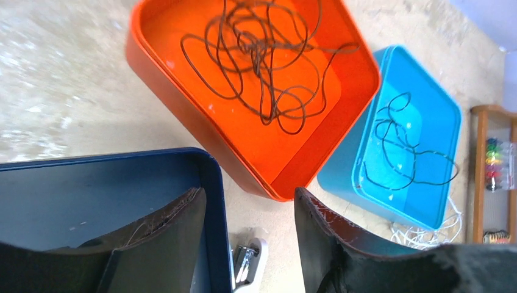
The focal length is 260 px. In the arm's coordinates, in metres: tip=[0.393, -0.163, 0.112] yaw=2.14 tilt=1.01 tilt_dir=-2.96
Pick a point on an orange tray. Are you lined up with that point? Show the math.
Orange tray: pixel (272, 160)
Where the gripper would land if lowered straight down: (217, 187)
Gap right in the image ≈ 0.081 m
Gap up in the image ≈ 0.022 m
Image right, in the arm's axes = (cos(yaw), sin(yaw)) = (cos(2.14), sin(2.14)) = (-0.539, 0.842)
Image up, in the arm's axes = (-sin(yaw), cos(yaw)) = (-0.842, -0.539)
Move = gap right * image right + gap up * image up = 0.081 * (-0.539, 0.842) + 0.022 * (-0.842, -0.539) = (-0.062, 0.056) m
New position = tip + move = (0.393, -0.163) + (-0.062, 0.056) = (0.331, -0.107) m
Distance to move = sqrt((-0.062)^2 + 0.056^2) = 0.084 m
Lined up (within 0.02 m)? 0.084 >= 0.02, so no
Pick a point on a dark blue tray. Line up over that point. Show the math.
Dark blue tray: pixel (71, 198)
Where the gripper would land if lowered straight down: (217, 187)
Gap right in the image ≈ -0.091 m
Gap up in the image ≈ -0.008 m
Image right, in the arm's axes = (cos(yaw), sin(yaw)) = (cos(2.14), sin(2.14)) = (-0.539, 0.842)
Image up, in the arm's axes = (-sin(yaw), cos(yaw)) = (-0.842, -0.539)
Move = gap right * image right + gap up * image up = -0.091 * (-0.539, 0.842) + (-0.008) * (-0.842, -0.539) = (0.056, -0.072) m
New position = tip + move = (0.393, -0.163) + (0.056, -0.072) = (0.449, -0.235) m
Distance to move = sqrt(0.056^2 + (-0.072)^2) = 0.091 m
Lined up before moving (within 0.02 m)? 0.091 >= 0.02, so no
